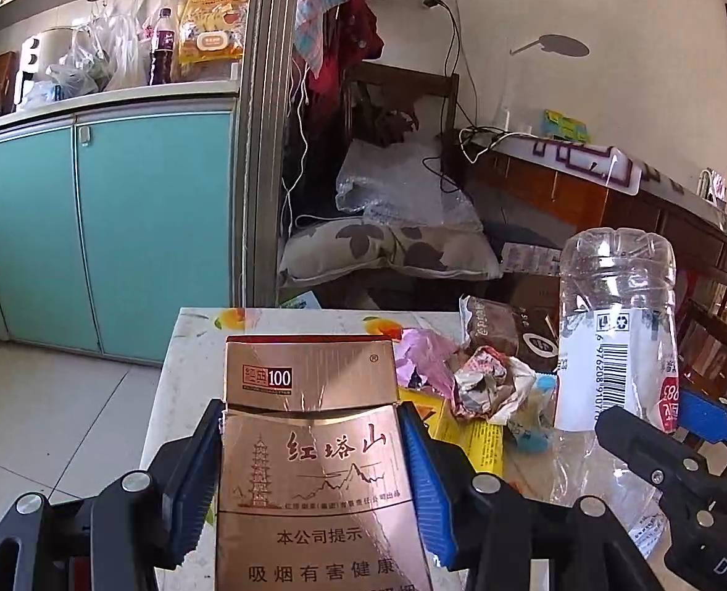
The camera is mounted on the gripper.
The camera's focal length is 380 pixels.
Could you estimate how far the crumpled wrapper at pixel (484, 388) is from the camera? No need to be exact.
263 mm
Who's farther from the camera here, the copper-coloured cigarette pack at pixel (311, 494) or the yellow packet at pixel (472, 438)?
the yellow packet
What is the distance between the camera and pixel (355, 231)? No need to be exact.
798 mm
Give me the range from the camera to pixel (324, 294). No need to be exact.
904 mm
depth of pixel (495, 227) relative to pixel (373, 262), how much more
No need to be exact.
455 mm
